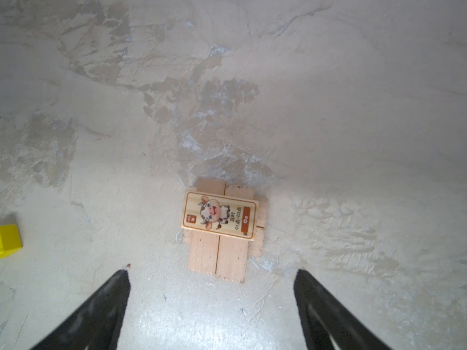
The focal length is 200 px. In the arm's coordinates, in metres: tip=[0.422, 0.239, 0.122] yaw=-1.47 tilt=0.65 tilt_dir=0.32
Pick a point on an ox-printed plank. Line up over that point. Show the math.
Ox-printed plank: pixel (219, 213)
Where the gripper would land: (224, 251)
Gap right in the picture ~ -0.002 m
Gap up in the picture ~ 0.029 m
Picture right, in the arm's axes = (cos(yaw), sin(yaw)) = (cos(-1.47), sin(-1.47)) = (0.101, -0.995)
Picture up, in the arm's axes = (-sin(yaw), cos(yaw)) = (0.995, 0.101)
Move = gap right * picture right + gap up * picture up = -0.002 * (0.101, -0.995) + 0.029 * (0.995, 0.101) = (0.029, 0.005) m
Goal = tip + move = (0.422, 0.239) + (0.029, 0.005) = (0.451, 0.244) m
Distance to move = sqrt(0.029**2 + 0.005**2) = 0.029 m
Already lined up (within 0.02 m)? 0.029 >= 0.02, so no
